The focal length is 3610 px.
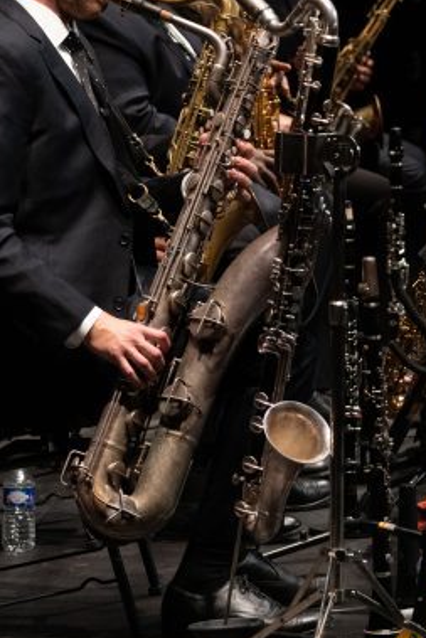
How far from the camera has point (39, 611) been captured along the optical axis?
7.85 m

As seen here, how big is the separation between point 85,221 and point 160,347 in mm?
395

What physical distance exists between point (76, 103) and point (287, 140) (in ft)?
2.80

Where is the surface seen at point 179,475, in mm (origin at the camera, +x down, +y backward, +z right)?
(322, -7436, -69)

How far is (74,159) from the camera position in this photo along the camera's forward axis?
7.48 meters

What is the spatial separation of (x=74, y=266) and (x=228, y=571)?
72 centimetres

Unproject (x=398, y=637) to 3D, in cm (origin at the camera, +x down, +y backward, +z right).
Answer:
(62, -710, 36)

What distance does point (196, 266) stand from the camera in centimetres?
760

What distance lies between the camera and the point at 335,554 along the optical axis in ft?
22.4

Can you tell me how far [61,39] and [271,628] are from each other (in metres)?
1.43

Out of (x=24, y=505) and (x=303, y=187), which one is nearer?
(x=303, y=187)

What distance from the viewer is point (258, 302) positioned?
7.67 m

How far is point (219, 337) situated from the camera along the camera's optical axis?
24.9 ft

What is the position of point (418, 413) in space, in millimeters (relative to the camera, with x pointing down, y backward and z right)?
(269, -10317, 587)

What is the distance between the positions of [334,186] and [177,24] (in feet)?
3.29

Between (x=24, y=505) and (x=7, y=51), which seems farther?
(x=24, y=505)

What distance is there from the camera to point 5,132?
7248 mm

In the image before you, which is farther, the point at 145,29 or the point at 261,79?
the point at 145,29

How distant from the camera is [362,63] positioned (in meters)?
13.1

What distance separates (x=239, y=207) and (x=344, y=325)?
156cm

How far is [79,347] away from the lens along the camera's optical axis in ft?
23.9
